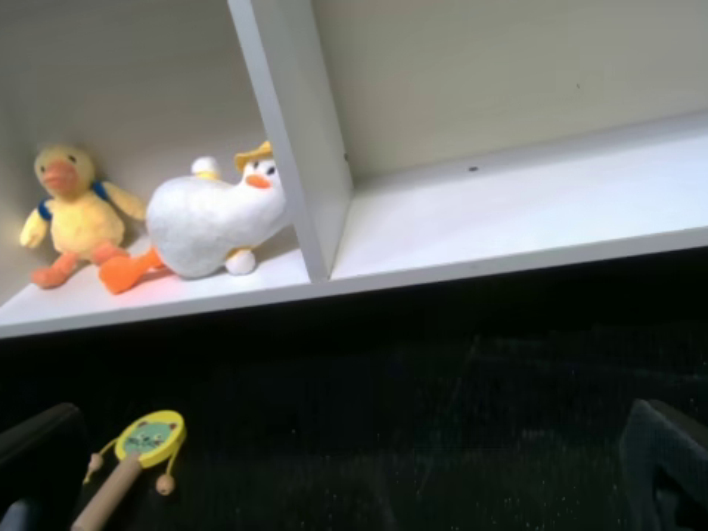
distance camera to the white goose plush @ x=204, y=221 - 33.7 centimeters
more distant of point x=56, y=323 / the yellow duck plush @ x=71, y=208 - the yellow duck plush @ x=71, y=208
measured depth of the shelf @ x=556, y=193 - 36.2 centimeters
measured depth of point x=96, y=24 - 40.8 centimeters
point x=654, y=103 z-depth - 44.3 centimeters
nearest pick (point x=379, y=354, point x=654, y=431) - point x=654, y=431
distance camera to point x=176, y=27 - 40.8 centimeters
